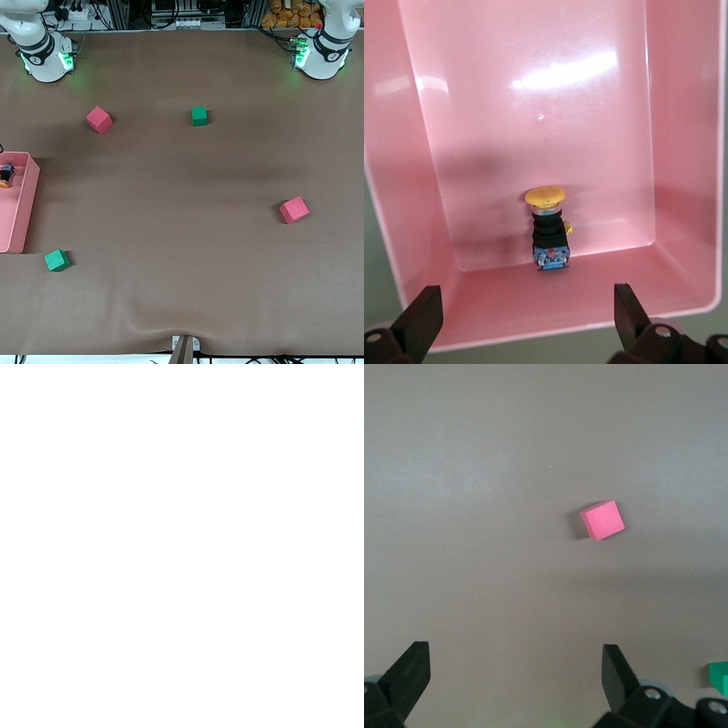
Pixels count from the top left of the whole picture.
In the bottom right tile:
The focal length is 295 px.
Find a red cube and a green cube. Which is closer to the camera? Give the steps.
Red cube: pixel (602, 520), depth ≈ 56.0 cm
Green cube: pixel (727, 677), depth ≈ 62.6 cm
Depths: 56.0 < 62.6
Answer: red cube
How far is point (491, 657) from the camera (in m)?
0.67
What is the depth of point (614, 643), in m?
0.66
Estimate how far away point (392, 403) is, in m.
0.58
